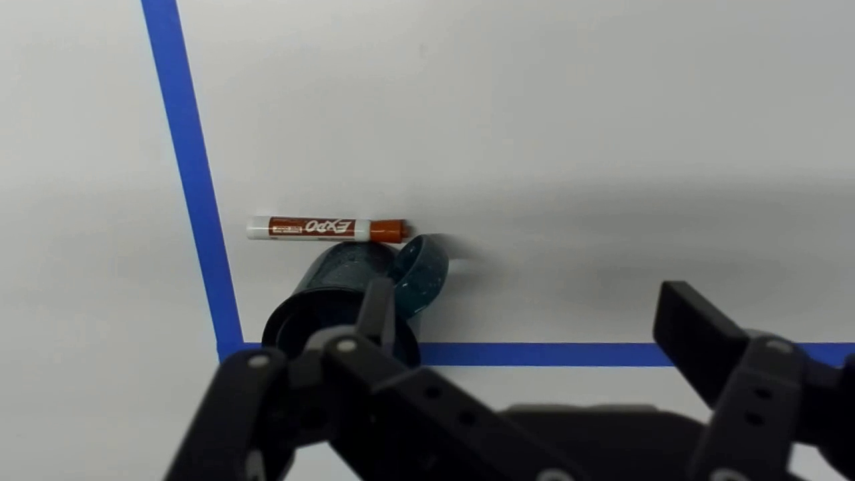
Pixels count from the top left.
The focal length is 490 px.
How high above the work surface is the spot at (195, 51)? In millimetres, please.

0 mm

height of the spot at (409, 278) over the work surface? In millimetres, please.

79 mm

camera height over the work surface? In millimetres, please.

352 mm

